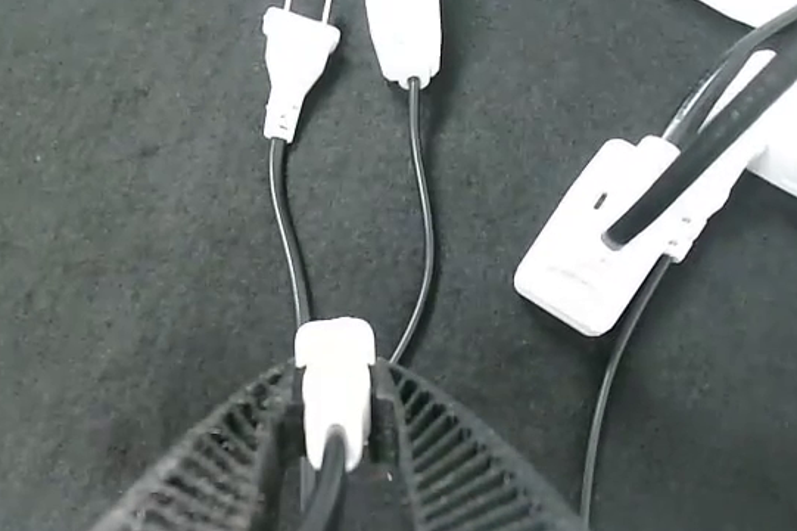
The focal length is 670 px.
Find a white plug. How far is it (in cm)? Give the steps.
Pixel: (336, 350)
Endpoints: (302, 394), (370, 394)
Apparent size = 370 - 302 = 68 px
Real size ≈ 1.3 cm
Depth = focal length * real size / apparent size = 670 * 1.3 / 68 = 12.8 cm
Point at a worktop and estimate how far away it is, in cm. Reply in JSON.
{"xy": [71, 245], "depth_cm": 21.5}
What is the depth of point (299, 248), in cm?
20.8
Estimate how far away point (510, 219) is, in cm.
20.4
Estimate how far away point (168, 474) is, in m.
0.097
